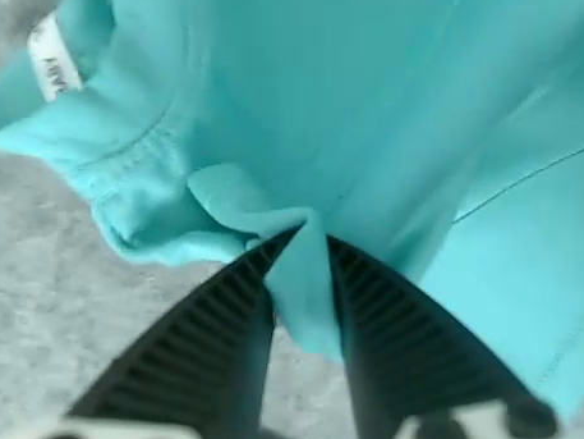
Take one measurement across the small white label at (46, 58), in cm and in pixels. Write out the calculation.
Physical span ≈ 1.0 cm
Opposite edges: (33, 64), (67, 50)
Span in the image = √((67 − 33)² + (64 − 50)²) = 37 px
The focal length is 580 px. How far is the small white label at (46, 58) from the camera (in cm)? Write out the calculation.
Distance = focal length × physical span / span in the image = 580 × 1.0 / 37 = 15.7 cm
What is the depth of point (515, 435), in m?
0.073
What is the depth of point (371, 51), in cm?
16.6
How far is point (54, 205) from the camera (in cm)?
20.7
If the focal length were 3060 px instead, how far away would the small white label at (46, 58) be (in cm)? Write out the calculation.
Distance = focal length × physical span / span in the image = 3060 × 1.0 / 37 = 82.7 cm
